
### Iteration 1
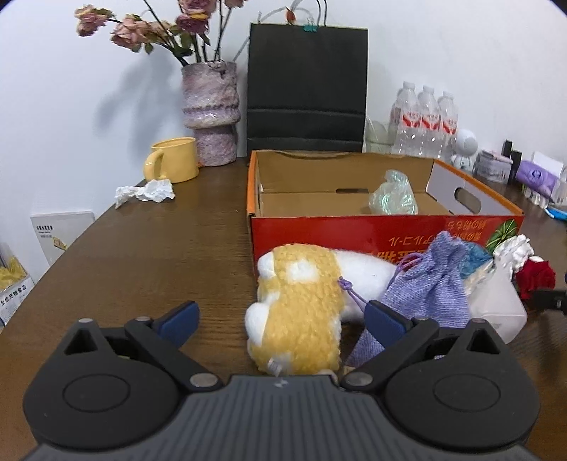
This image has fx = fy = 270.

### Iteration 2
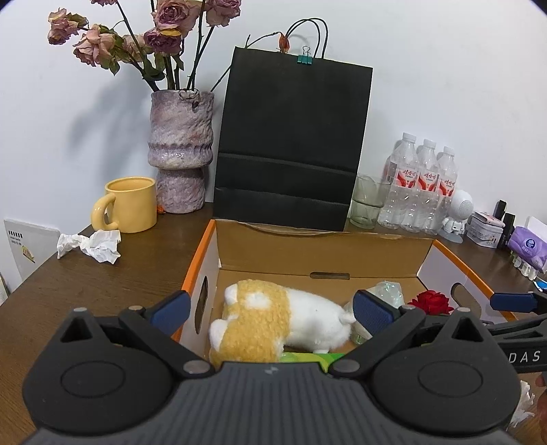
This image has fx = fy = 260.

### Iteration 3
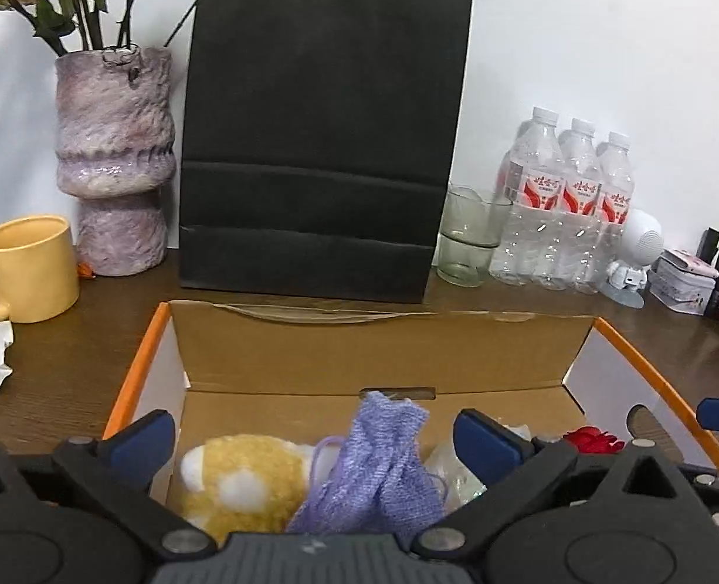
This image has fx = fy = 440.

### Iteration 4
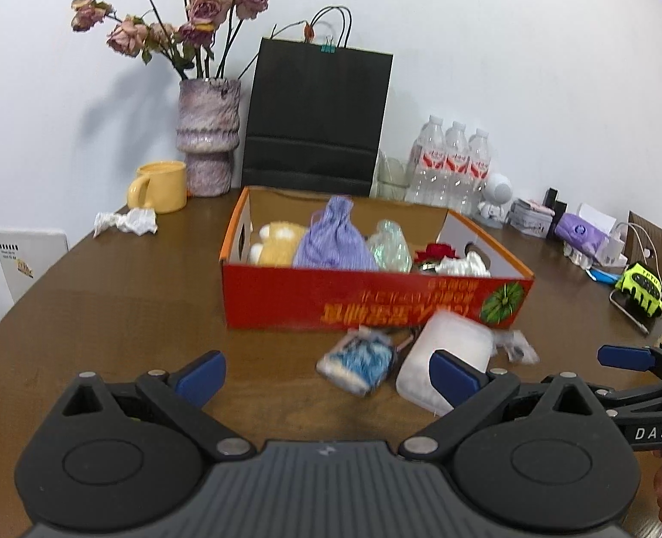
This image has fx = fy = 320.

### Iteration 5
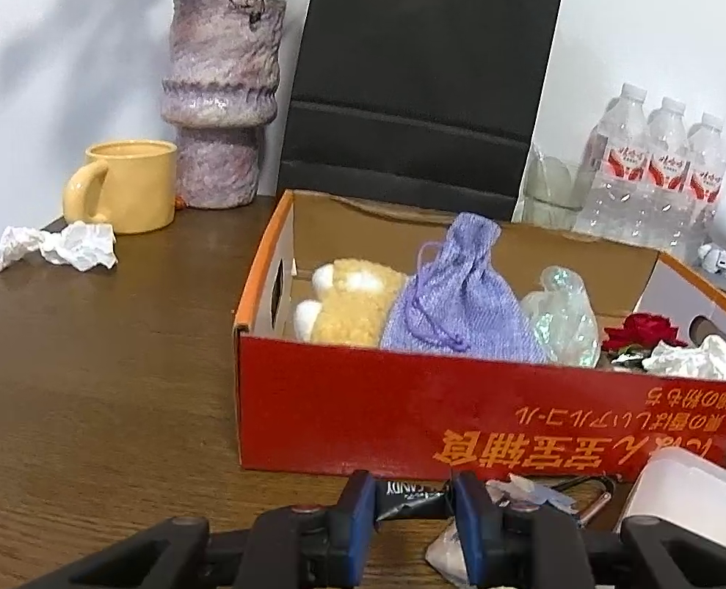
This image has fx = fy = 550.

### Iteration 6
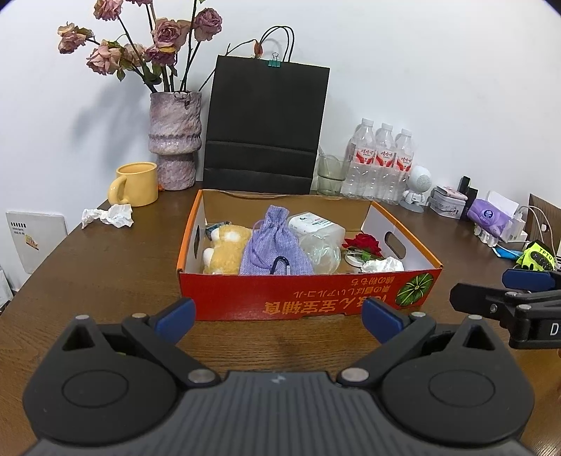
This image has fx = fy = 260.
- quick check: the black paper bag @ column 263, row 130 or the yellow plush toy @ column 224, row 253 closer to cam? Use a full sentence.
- From the camera's viewpoint, the closer of the black paper bag @ column 263, row 130 and the yellow plush toy @ column 224, row 253 is the yellow plush toy.
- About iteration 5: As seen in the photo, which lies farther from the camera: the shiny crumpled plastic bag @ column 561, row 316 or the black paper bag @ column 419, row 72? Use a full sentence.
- Between the shiny crumpled plastic bag @ column 561, row 316 and the black paper bag @ column 419, row 72, the one lying at greater depth is the black paper bag.
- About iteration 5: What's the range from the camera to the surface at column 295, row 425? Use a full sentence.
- Relative to the camera, the surface at column 295, row 425 sits at a depth of 224mm.
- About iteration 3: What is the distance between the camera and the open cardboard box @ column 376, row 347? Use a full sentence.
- The open cardboard box @ column 376, row 347 sits 296mm from the camera.
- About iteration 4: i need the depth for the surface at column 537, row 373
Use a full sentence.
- The camera sees the surface at column 537, row 373 at a depth of 275mm.
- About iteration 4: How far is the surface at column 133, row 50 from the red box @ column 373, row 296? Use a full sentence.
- The surface at column 133, row 50 and the red box @ column 373, row 296 sit about 518mm from each other.
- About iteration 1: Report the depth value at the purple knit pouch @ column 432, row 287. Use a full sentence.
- The image puts the purple knit pouch @ column 432, row 287 at a depth of 160mm.
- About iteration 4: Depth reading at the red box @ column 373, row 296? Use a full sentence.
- The range from the camera to the red box @ column 373, row 296 is 282mm.
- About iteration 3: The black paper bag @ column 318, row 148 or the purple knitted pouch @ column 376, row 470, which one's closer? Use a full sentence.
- Of the purple knitted pouch @ column 376, row 470 and the black paper bag @ column 318, row 148, the lower depth value goes to the purple knitted pouch.
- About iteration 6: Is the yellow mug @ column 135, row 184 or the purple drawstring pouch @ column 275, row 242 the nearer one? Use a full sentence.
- From the camera's viewpoint, the closer of the yellow mug @ column 135, row 184 and the purple drawstring pouch @ column 275, row 242 is the purple drawstring pouch.
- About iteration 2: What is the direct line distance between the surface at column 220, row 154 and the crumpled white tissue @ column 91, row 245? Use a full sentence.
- The distance from the surface at column 220, row 154 to the crumpled white tissue @ column 91, row 245 is 266mm.
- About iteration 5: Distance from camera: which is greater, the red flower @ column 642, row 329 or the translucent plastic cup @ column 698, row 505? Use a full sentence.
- Of the red flower @ column 642, row 329 and the translucent plastic cup @ column 698, row 505, the more distant from the viewpoint is the red flower.
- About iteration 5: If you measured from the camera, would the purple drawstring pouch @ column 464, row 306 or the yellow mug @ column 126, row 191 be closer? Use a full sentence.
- Measured from the camera, the closer of the purple drawstring pouch @ column 464, row 306 and the yellow mug @ column 126, row 191 is the purple drawstring pouch.
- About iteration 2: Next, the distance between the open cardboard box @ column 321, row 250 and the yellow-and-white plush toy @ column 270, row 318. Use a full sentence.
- The actual distance between the open cardboard box @ column 321, row 250 and the yellow-and-white plush toy @ column 270, row 318 is close to 160mm.
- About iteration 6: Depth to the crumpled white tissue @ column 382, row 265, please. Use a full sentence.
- Along the camera's viewing axis, the crumpled white tissue @ column 382, row 265 is 374mm out.
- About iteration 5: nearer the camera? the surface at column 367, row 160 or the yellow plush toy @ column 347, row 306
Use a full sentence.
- From the camera's viewpoint, the closer of the surface at column 367, row 160 and the yellow plush toy @ column 347, row 306 is the yellow plush toy @ column 347, row 306.
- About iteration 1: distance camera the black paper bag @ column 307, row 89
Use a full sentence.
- The camera sees the black paper bag @ column 307, row 89 at a depth of 489mm.
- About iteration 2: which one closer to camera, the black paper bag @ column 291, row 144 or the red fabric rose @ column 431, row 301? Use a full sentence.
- Between the black paper bag @ column 291, row 144 and the red fabric rose @ column 431, row 301, the lens is nearest to the red fabric rose.
